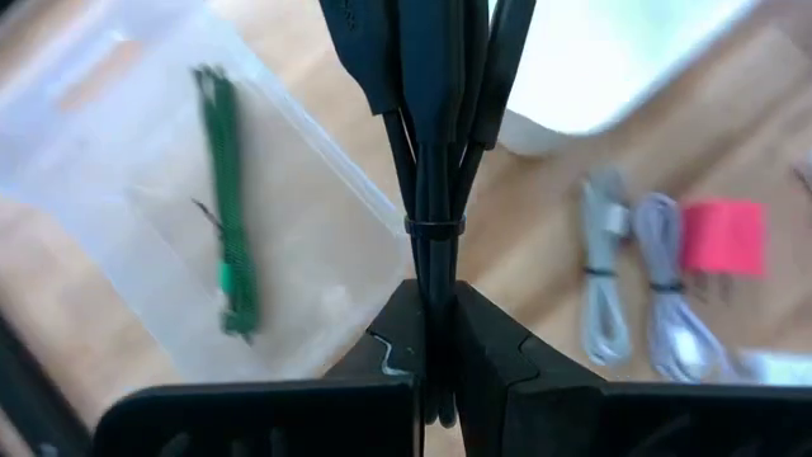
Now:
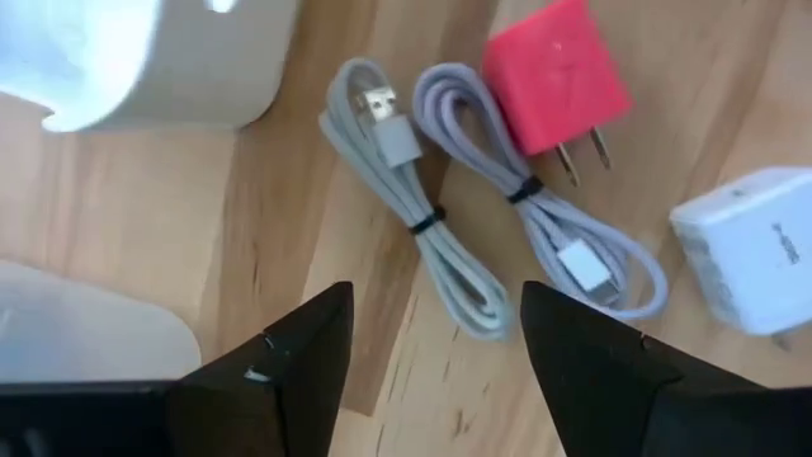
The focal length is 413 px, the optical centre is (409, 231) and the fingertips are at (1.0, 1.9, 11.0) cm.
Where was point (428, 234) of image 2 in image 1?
[601, 279]
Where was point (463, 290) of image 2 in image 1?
[603, 323]
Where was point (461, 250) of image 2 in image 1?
[617, 301]
